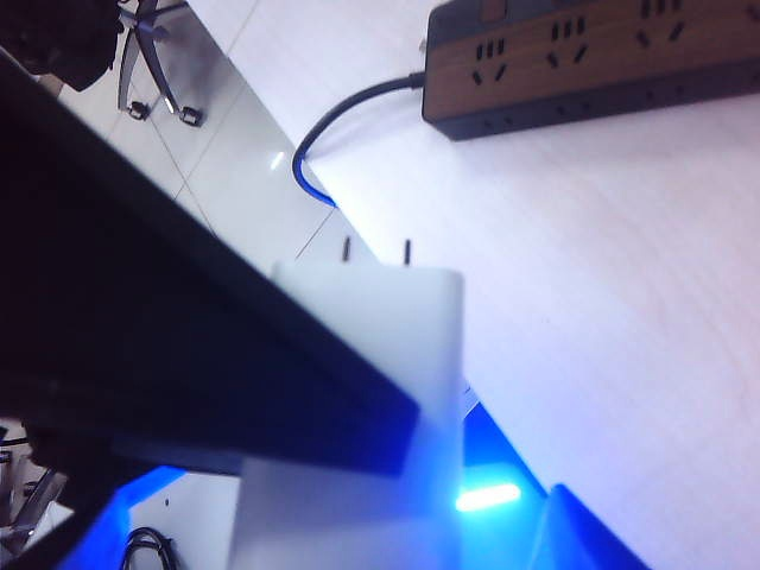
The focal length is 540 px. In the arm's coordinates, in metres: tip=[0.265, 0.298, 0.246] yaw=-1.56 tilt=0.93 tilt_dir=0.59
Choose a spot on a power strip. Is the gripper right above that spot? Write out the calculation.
Power strip: at (515, 64)
Going straight down, the gripper lands at: (336, 493)
Gap right in the picture ≈ -0.035 m, after correcting for the viewing angle (in raw pixels, the point is right of the landing spot)
Gap up in the picture ≈ 0.184 m
Picture right, in the arm's axes = (cos(yaw), sin(yaw)) = (cos(-1.56), sin(-1.56)) = (0.011, -1.000)
Picture up, in the arm's axes = (-sin(yaw), cos(yaw)) = (1.000, 0.011)
Move = gap right · picture right + gap up · picture up = -0.035 · (0.011, -1.000) + 0.184 · (1.000, 0.011) = (0.184, 0.037) m
New position = tip + move = (0.265, 0.298) + (0.184, 0.037) = (0.449, 0.335) m
Length of the move = √(0.184² + 0.037²) = 0.188 m
Lined up (within 0.02 m)? 0.188 ≥ 0.02, so no
